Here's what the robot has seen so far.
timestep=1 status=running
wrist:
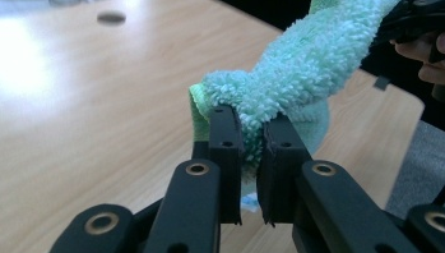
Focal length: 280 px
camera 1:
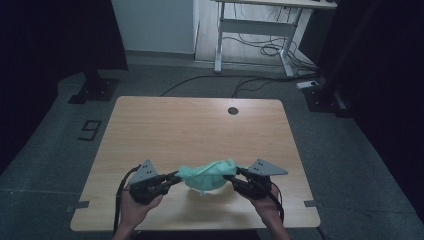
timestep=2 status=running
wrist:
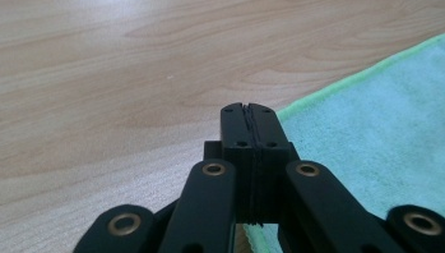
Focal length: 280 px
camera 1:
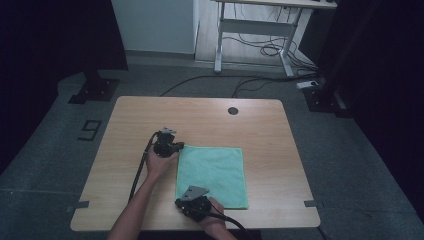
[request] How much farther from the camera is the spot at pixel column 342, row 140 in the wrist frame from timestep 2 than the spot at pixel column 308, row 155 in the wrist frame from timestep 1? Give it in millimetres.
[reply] 74 mm
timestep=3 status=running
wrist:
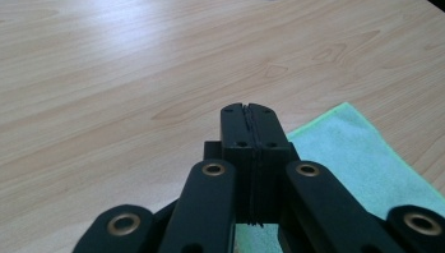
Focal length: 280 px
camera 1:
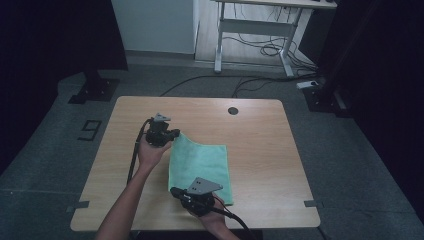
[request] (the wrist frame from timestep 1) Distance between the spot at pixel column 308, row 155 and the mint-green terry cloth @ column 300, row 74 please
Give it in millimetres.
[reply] 42 mm
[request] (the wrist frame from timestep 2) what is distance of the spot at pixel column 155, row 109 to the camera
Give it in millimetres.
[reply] 144 mm
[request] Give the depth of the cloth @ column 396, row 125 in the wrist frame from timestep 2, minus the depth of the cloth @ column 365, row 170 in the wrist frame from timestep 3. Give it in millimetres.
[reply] -72 mm
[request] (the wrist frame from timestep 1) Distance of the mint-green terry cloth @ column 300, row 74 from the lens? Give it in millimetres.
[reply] 112 mm
